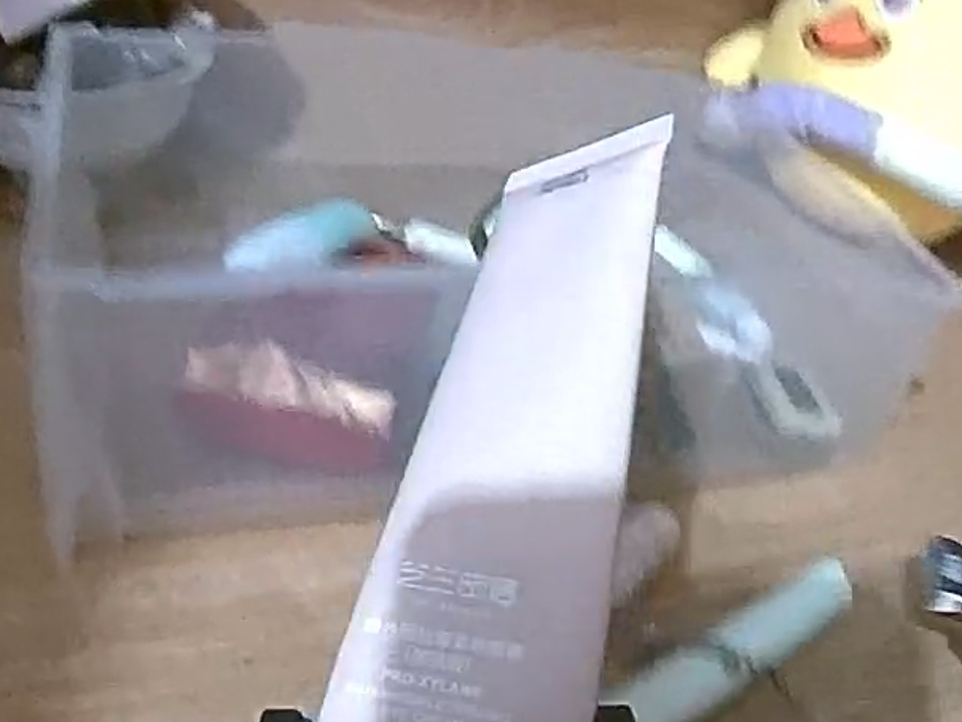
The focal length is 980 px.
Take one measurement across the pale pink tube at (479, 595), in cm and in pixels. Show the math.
Real span ≈ 3.2 cm
Edges: (368, 570), (606, 625)
Span in the image = √((606 − 368)² + (625 − 570)²) = 244 px
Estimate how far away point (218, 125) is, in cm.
31.5
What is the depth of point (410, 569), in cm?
13.0
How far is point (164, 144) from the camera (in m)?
0.314
